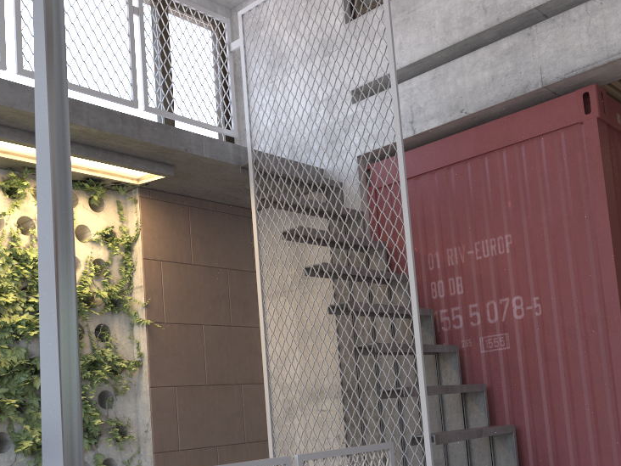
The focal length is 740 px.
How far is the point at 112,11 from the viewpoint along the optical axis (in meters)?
6.44

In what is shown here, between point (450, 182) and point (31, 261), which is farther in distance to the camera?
point (450, 182)

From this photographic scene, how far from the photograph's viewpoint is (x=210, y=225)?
21.1 feet

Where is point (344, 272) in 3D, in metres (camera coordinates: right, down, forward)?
(0.24, 0.28, 5.14)

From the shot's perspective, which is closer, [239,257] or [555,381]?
[555,381]

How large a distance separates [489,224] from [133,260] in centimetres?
274

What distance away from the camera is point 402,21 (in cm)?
605

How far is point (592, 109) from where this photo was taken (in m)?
5.01

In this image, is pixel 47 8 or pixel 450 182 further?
pixel 450 182

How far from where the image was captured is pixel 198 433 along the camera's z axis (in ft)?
19.0

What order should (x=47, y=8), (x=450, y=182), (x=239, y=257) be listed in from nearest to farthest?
(x=47, y=8), (x=450, y=182), (x=239, y=257)

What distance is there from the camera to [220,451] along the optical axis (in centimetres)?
593

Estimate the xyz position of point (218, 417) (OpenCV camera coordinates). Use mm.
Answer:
(-761, 1516, 5999)

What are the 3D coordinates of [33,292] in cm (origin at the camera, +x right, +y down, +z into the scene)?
(-198, 42, 529)

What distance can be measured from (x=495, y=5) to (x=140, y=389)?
383cm

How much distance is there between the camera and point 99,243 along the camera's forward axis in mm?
5773

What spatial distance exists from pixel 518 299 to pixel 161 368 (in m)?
2.73

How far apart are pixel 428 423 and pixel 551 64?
2539 mm

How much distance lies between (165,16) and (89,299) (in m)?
2.69

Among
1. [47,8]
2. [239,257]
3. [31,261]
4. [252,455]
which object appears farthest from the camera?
[239,257]

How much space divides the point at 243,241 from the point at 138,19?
2.14 metres

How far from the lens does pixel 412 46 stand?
19.5 feet

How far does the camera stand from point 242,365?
632cm
